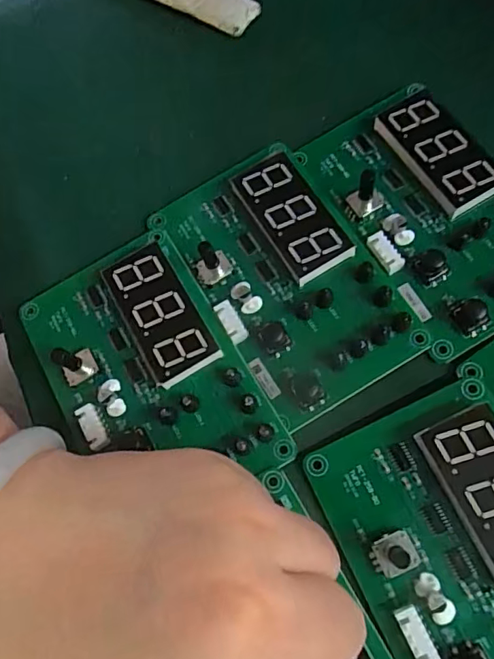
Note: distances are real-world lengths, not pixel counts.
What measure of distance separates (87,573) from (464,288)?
177mm

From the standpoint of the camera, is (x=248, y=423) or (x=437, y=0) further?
(x=437, y=0)

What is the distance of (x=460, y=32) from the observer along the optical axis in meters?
0.378

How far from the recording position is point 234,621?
122mm

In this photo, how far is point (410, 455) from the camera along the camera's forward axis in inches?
7.80

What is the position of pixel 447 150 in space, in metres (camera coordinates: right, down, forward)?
(0.089, -0.079, 0.233)

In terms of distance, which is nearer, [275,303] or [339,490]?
[339,490]

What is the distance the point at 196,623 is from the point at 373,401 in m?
0.117

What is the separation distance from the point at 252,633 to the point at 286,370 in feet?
0.361

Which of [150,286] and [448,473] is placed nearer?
[448,473]

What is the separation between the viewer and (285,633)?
0.419 ft

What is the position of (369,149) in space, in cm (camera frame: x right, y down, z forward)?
(5.8, -8.5, 24.9)

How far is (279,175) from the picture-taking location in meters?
0.238

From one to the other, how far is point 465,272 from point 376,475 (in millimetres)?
93

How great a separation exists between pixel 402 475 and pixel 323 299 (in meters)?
0.076

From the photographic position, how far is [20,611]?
0.422 feet

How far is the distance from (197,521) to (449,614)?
10.4 cm

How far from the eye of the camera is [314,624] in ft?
0.442

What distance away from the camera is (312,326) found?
0.726 ft

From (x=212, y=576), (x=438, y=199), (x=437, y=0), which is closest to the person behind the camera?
(x=212, y=576)

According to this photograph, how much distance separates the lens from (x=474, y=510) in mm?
182

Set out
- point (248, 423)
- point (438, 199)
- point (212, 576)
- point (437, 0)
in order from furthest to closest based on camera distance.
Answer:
point (437, 0) → point (438, 199) → point (248, 423) → point (212, 576)

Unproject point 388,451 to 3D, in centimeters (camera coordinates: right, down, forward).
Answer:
(5.4, 4.6, 20.0)
